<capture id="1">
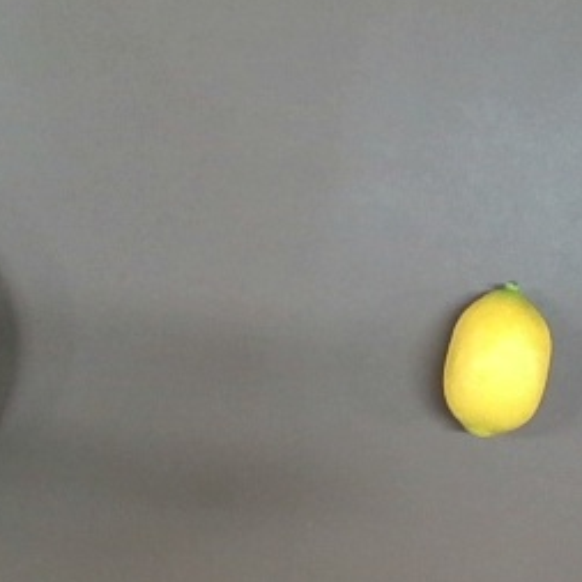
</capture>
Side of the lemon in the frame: right.
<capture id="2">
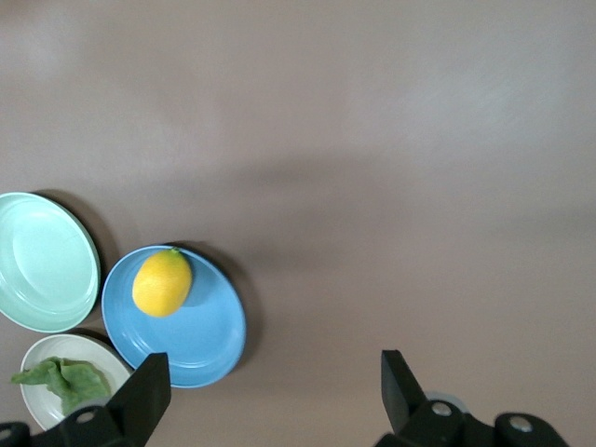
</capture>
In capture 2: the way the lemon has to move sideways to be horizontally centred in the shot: right.
